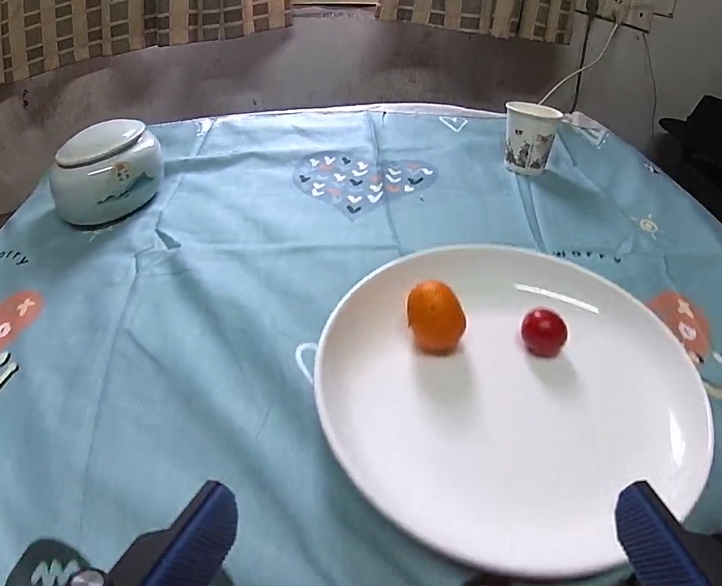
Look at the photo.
How far from the red round fruit at (544, 332) is the paper cup at (531, 137) (inches)? Leave out the unit. Answer: 12.9
How far from the lidded ceramic jar at (108, 170) is the white plate at (502, 445) (inches)? Leave out the unit. Answer: 17.5
How far from point (190, 469) is point (276, 381) (inches)? Leave out the unit. Answer: 3.2
How far from point (331, 77) is point (526, 320) (inches)? Leave out the unit. Answer: 38.8
How far from point (157, 501) is point (714, 576) (inches)? Leave out the unit. Answer: 10.3
